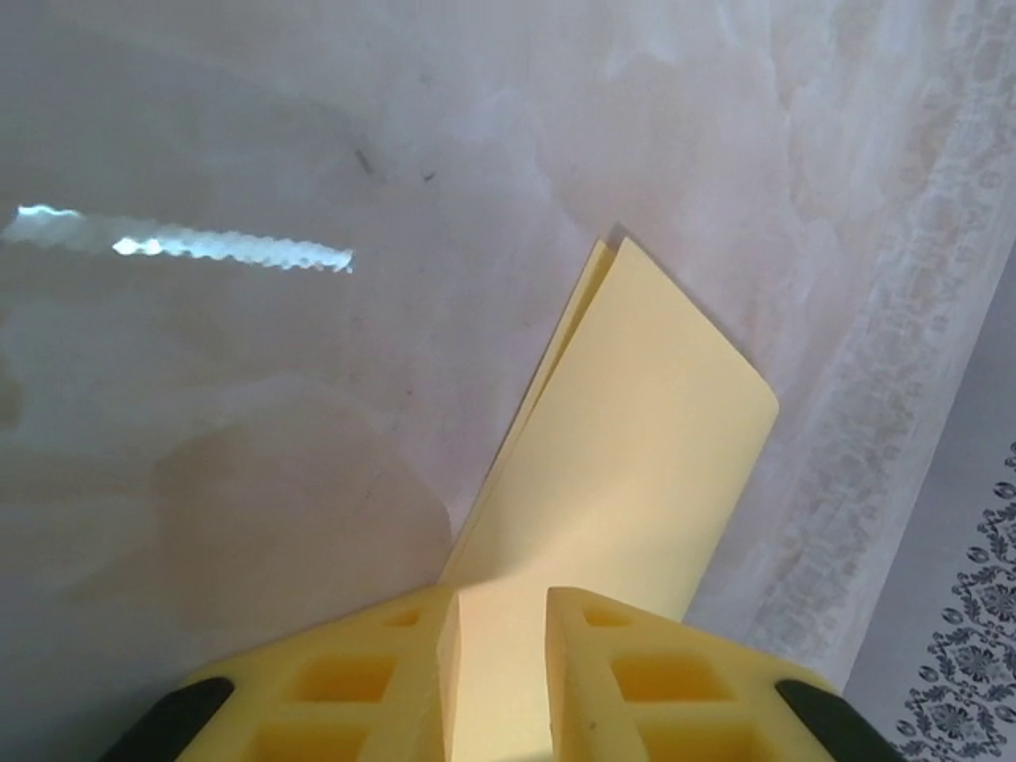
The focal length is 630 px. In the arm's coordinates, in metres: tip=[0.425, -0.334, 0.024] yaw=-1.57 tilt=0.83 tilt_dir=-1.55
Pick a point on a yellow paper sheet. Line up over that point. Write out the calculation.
Yellow paper sheet: at (619, 475)
Going straight down, the gripper lands at: (474, 594)
Error right in the picture ≈ 0.038 m
Error up in the picture ≈ 0.005 m
Picture right, in the arm's axes = (cos(yaw), sin(yaw)) = (cos(-1.57), sin(-1.57)) = (0.001, -1.000)
Picture up, in the arm's axes = (-sin(yaw), cos(yaw)) = (1.000, 0.001)
Move = error right · picture right + error up · picture up = 0.038 · (0.001, -1.000) + 0.005 · (1.000, 0.001) = (0.005, -0.038) m
Goal = tip + move = (0.425, -0.334) + (0.005, -0.038) = (0.430, -0.372) m
Distance to move = √(0.005² + (-0.038)²) = 0.038 m
Lined up already (within 0.02 m)? 0.038 ≥ 0.02, so no
